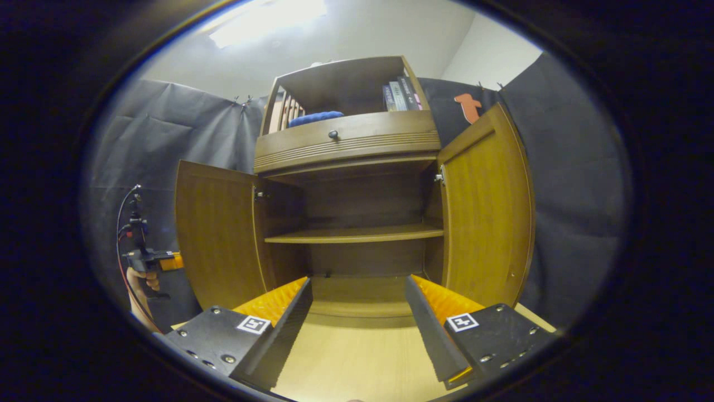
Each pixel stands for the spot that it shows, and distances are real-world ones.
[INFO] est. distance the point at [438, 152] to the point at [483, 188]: 23 centimetres
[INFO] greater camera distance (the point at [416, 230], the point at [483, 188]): the point at [416, 230]
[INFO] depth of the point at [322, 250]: 91 centimetres
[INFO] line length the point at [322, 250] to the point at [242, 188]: 59 centimetres
